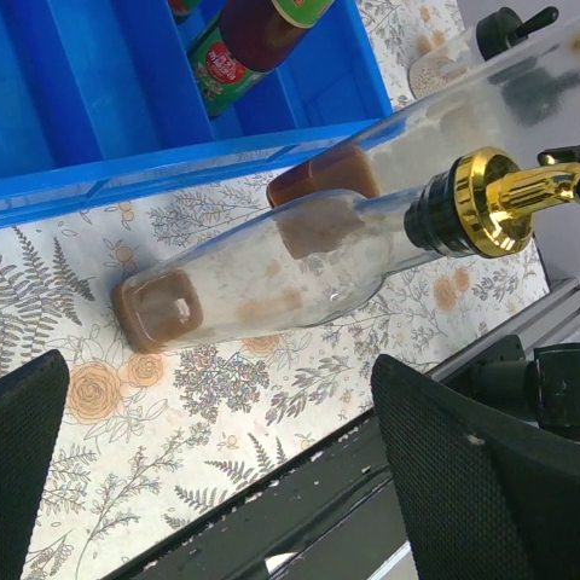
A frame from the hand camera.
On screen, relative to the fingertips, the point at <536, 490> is lower.
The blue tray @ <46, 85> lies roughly 27.1 cm from the fingertips.
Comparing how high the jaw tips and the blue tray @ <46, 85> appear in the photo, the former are lower.
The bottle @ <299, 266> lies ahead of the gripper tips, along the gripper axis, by 6.9 cm.
